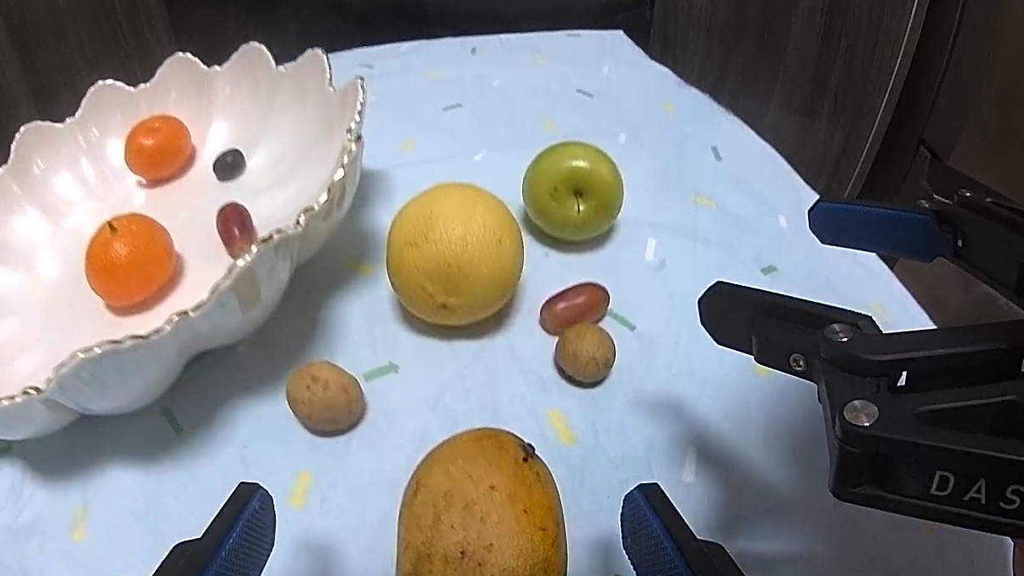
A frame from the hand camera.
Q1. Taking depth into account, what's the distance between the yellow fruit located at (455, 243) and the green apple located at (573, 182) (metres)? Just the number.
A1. 0.072

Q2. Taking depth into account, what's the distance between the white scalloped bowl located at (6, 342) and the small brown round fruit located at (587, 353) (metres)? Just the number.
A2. 0.289

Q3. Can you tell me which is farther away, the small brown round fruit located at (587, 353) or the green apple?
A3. green apple

